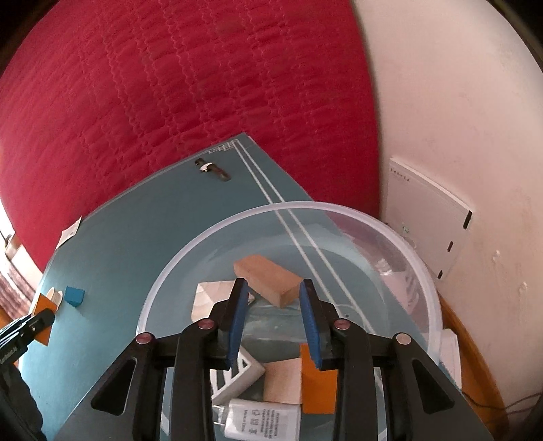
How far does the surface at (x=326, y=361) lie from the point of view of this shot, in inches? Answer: 2.5 inches.
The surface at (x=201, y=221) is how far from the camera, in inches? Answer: 11.3 inches.
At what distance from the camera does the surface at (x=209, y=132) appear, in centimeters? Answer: 54.3 centimeters.
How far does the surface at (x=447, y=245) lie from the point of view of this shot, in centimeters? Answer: 53.0 centimeters.
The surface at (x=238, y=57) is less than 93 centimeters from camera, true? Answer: Yes.
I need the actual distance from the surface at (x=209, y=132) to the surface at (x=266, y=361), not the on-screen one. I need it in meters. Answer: 0.588 meters.
